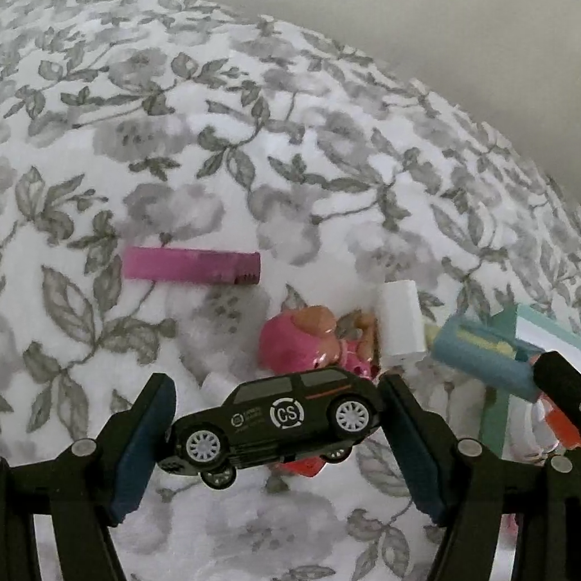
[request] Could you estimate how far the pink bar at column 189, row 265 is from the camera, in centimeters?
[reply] around 19 cm
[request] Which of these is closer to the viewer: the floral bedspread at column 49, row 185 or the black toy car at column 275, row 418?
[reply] the black toy car
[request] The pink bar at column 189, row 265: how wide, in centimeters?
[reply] around 2 cm
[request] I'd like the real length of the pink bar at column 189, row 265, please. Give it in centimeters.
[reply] around 8 cm
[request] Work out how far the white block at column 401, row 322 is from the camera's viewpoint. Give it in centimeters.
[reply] around 18 cm
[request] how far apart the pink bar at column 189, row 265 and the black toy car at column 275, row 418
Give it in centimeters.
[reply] around 12 cm
